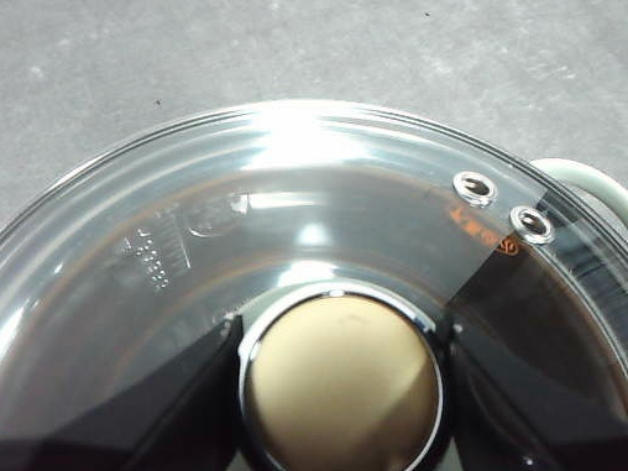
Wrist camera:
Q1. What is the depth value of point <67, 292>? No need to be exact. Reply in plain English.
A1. In camera coordinates, point <67, 292> has a depth of 8 in.

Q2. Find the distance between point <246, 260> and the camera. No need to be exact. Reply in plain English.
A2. The depth of point <246, 260> is 8 in.

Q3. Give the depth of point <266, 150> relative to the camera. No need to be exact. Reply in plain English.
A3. The camera sees point <266, 150> at a depth of 8 in.

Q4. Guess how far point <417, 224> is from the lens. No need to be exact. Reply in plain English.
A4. Point <417, 224> lies at roughly 8 in from the camera.

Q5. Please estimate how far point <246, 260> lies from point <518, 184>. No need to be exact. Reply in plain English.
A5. The actual distance between point <246, 260> and point <518, 184> is close to 4 in.

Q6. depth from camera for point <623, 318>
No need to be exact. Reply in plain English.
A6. Relative to the camera, point <623, 318> sits at a depth of 7 in.

